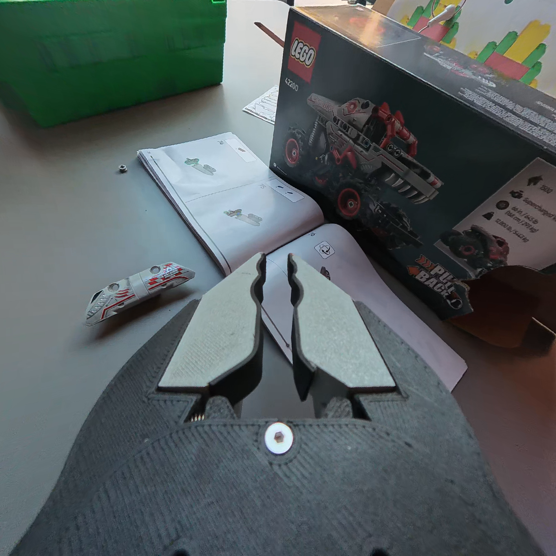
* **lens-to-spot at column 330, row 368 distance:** 0.07 m
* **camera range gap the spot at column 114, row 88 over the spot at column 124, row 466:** 0.25 m
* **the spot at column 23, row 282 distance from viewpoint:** 0.19 m
